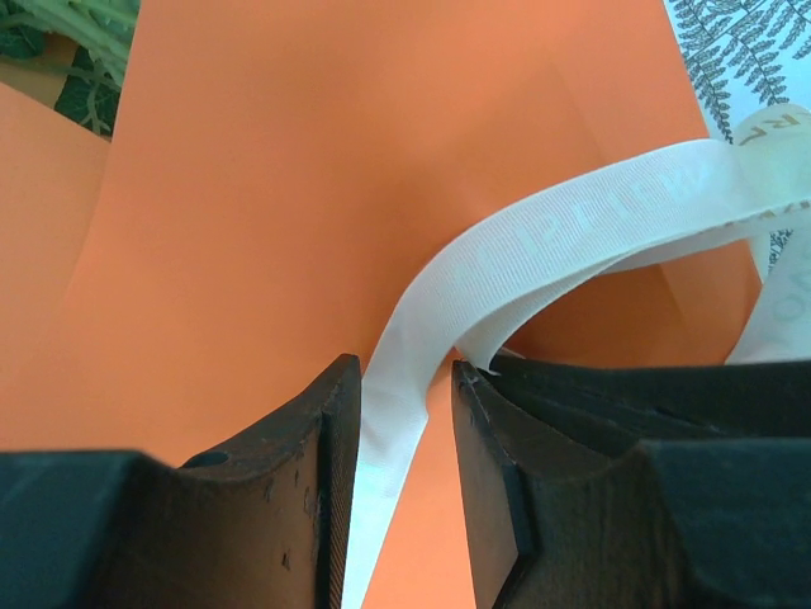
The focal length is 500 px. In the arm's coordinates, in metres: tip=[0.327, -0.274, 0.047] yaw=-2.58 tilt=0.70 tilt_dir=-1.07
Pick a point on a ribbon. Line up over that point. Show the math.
Ribbon: pixel (570, 221)
Where the gripper would land: (404, 368)
Offset right in the image ~ 0.042 m
Offset up in the image ~ 0.044 m
Image right, in the arm's axes = (cos(yaw), sin(yaw)) = (cos(-2.58), sin(-2.58)) = (-0.846, -0.533)
Image up, in the arm's axes = (-sin(yaw), cos(yaw)) = (0.533, -0.846)
Move = offset right * image right + offset up * image up = 0.042 * (-0.846, -0.533) + 0.044 * (0.533, -0.846) = (-0.012, -0.060) m
Target = tip + move = (0.327, -0.274) + (-0.012, -0.060) = (0.315, -0.334) m
Distance to move = sqrt((-0.012)**2 + (-0.060)**2) = 0.061 m
Already lined up (within 0.02 m)? 0.061 >= 0.02, so no
